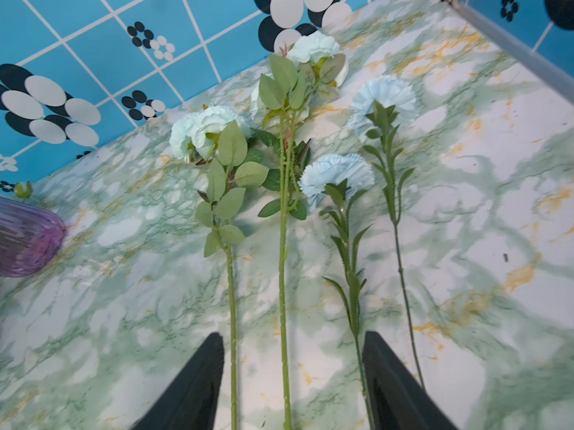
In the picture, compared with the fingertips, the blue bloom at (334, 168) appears higher.
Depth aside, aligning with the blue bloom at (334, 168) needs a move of 4.1 cm right and 1.0 cm up.
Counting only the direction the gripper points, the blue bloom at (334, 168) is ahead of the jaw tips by 15.4 cm.
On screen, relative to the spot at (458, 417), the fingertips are higher.
